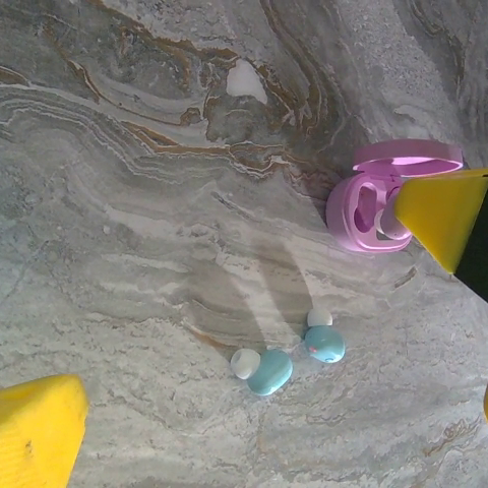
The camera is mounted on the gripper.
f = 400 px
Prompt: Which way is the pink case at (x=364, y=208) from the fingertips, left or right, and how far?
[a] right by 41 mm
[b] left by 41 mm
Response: a

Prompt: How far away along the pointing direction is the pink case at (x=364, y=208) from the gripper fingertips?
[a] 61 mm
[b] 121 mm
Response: b

